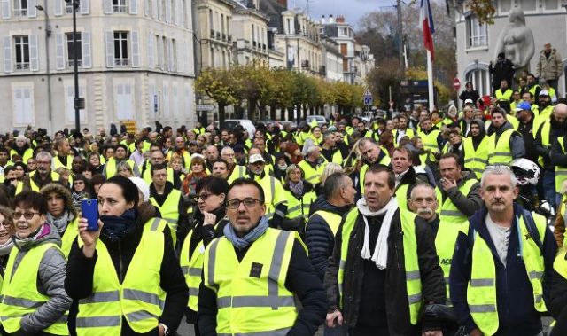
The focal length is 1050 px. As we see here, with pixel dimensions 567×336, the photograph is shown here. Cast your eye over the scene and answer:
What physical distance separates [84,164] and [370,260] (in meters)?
9.29

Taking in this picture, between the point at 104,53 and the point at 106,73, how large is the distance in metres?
1.11

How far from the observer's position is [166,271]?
5965mm

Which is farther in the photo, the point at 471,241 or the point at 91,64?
the point at 91,64

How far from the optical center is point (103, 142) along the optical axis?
2591 centimetres

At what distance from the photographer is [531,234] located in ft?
19.6

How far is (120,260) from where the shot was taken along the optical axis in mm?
5809

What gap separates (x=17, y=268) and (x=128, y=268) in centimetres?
95

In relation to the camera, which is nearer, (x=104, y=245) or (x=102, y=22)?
(x=104, y=245)

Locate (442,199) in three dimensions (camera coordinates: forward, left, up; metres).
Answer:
(9.43, -1.43, -0.29)

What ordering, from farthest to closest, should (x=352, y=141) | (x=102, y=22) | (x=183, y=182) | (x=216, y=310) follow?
(x=102, y=22)
(x=352, y=141)
(x=183, y=182)
(x=216, y=310)

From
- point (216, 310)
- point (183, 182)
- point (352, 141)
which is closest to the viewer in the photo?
point (216, 310)

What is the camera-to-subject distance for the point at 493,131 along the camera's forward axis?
14555mm

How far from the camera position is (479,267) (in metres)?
6.00

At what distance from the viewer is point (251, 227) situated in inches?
221

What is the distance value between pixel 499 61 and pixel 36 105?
39.0 metres

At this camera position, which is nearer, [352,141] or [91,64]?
[352,141]

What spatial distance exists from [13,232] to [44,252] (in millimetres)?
690

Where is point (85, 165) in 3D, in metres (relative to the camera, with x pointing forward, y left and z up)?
(14.75, 2.78, 0.04)

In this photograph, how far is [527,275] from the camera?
5.95m

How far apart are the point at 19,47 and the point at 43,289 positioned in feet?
189

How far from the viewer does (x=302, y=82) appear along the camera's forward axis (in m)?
79.1

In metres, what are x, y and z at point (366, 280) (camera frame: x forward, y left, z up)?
(6.18, -0.49, -0.66)
